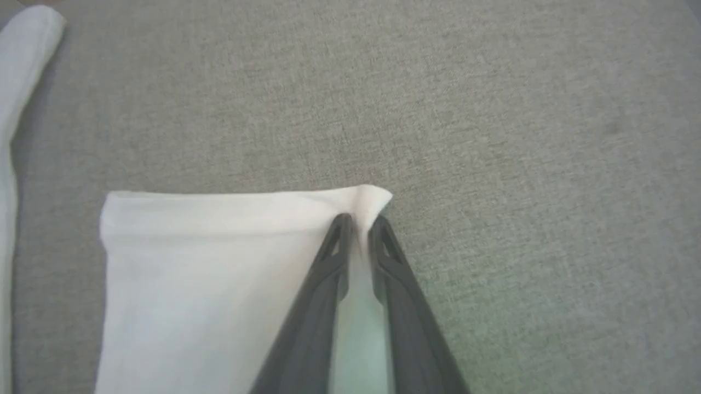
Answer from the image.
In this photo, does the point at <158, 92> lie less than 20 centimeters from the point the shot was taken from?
yep
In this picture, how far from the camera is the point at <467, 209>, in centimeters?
The point at <467, 209> sits about 10.0 centimeters away.
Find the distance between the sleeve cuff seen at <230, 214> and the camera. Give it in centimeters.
About 10.0 centimeters.
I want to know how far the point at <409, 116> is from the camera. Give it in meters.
Its depth is about 0.107 meters.
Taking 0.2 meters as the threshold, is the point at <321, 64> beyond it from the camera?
nope
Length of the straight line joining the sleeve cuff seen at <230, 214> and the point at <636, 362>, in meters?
They're about 0.158 meters apart.
